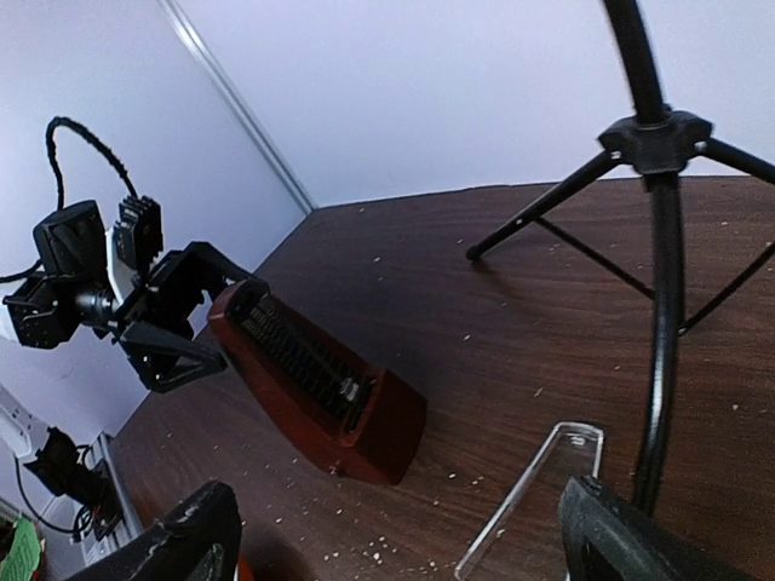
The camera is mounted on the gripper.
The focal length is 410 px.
How far should the fingers shift up or down, in the wrist frame, to be in line with the tall black tripod music stand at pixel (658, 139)? -> Up by 8.9 centimetres
left/right distance from the fingertips to the tall black tripod music stand -> Right by 13.1 centimetres
